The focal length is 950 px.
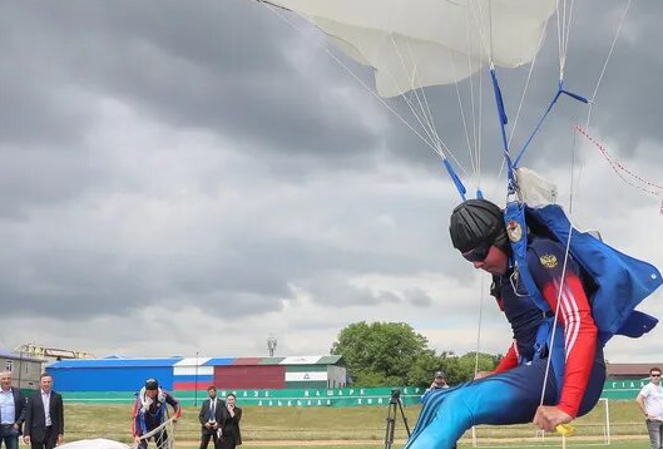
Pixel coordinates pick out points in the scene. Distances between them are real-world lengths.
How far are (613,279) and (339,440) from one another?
1244 inches

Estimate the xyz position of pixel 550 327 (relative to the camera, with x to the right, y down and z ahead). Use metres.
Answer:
(1.20, 0.56, 5.13)

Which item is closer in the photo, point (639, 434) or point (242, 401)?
point (639, 434)

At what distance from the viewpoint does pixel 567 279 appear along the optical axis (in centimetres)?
503

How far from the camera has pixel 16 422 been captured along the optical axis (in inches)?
517

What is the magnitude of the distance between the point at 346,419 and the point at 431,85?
3996 centimetres

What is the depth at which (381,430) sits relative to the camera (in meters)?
40.6

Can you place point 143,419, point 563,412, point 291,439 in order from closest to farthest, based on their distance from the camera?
point 563,412, point 143,419, point 291,439

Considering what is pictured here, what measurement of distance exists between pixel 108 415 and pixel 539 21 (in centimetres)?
4018

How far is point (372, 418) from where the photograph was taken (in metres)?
45.9

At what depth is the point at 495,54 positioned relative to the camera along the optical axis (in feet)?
24.7

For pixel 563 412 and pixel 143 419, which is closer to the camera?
pixel 563 412

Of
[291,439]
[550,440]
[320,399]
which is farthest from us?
[320,399]

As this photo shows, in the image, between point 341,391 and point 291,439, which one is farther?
point 341,391

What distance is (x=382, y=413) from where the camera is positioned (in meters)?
46.8

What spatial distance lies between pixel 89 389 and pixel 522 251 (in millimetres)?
77212

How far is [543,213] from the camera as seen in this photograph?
5.18 meters

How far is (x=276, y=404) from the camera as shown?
179 feet

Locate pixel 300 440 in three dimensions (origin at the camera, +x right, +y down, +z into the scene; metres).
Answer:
(-1.16, 8.12, 35.90)

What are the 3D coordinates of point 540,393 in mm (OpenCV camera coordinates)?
(1126, 906, 5071)

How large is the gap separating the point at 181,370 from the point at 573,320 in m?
76.7

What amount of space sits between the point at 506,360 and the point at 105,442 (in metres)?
7.50

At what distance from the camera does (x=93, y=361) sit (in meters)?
79.5
